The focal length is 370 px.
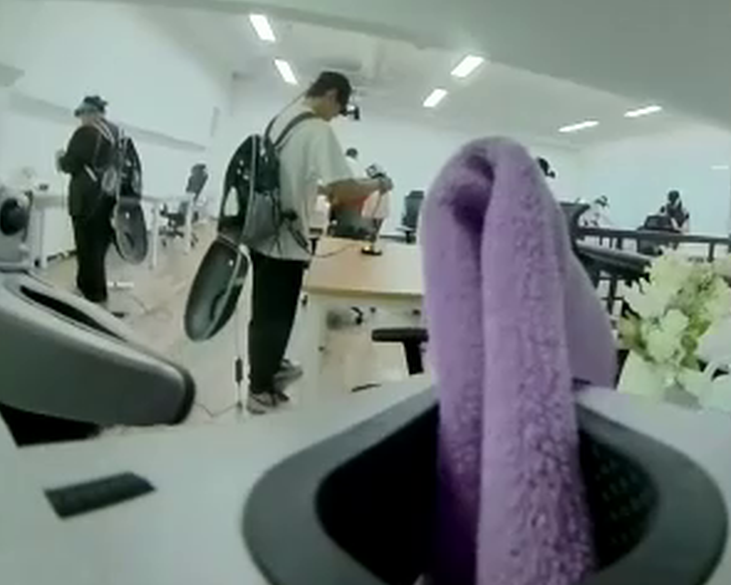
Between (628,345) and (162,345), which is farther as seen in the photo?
(162,345)

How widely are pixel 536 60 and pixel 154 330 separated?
316.4cm

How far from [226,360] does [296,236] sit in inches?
40.50

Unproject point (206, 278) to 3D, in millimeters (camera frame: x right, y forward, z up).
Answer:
(-701, 1725, 40)

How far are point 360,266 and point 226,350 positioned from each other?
1.207 m

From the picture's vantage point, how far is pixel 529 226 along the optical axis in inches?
3.26

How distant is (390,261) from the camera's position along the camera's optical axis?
1.942 m

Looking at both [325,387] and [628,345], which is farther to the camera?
[325,387]

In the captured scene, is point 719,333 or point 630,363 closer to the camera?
point 719,333

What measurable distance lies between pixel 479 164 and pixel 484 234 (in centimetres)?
2.1

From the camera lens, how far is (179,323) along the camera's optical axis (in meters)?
2.791

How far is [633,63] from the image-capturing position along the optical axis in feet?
6.207

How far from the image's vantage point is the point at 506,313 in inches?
3.08

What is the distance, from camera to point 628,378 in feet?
1.606

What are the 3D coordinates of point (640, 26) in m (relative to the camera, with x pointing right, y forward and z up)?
(1.930, 1.740, 1.907)

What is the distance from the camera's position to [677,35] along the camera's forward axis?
5.605 feet

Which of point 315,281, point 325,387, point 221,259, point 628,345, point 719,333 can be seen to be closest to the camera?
point 719,333

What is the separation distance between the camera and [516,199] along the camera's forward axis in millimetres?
86

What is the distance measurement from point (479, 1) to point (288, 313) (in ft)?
7.126

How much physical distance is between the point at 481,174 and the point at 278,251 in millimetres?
1746

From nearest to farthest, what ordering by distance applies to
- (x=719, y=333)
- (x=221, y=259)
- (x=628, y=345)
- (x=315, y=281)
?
(x=719, y=333), (x=628, y=345), (x=315, y=281), (x=221, y=259)

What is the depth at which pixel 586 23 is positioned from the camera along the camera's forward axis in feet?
5.916

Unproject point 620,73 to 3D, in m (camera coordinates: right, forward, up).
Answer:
(1.802, 1.946, 1.557)
